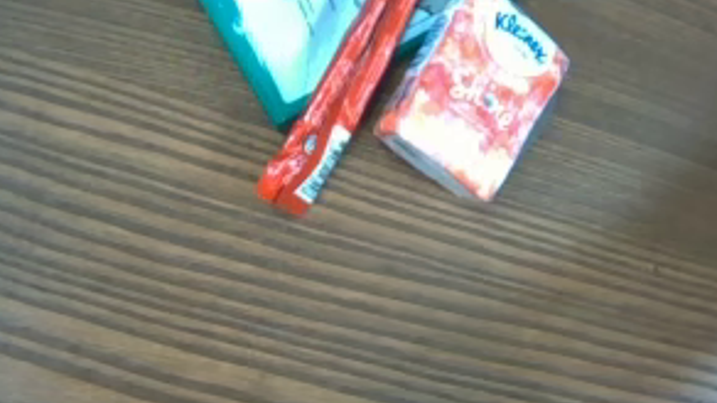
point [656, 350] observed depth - 37.9 centimeters.
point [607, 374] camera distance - 37.1 centimeters.
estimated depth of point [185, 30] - 31.4 centimeters.
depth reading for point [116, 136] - 30.5 centimeters.
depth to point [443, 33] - 31.7 centimeters.
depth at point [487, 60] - 31.9 centimeters.
